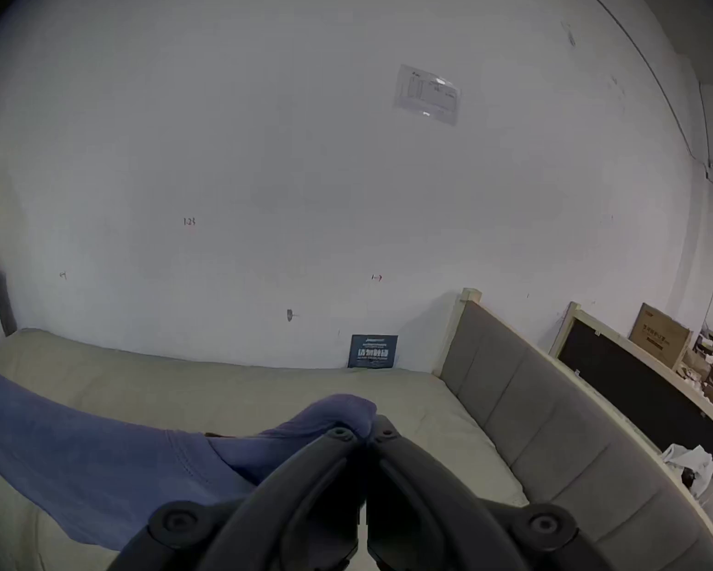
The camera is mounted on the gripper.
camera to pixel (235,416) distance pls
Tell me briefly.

Somewhere near 58.2 centimeters.

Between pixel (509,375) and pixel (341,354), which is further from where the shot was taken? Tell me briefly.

Looks like pixel (341,354).

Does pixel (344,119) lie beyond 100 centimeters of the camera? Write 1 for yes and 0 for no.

0

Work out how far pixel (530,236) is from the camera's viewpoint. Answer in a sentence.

Its depth is about 91.9 centimeters.

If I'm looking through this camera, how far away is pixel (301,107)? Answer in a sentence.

I'd estimate 62.5 centimeters.

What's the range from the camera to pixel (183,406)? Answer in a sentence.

It's about 55.8 centimeters away.

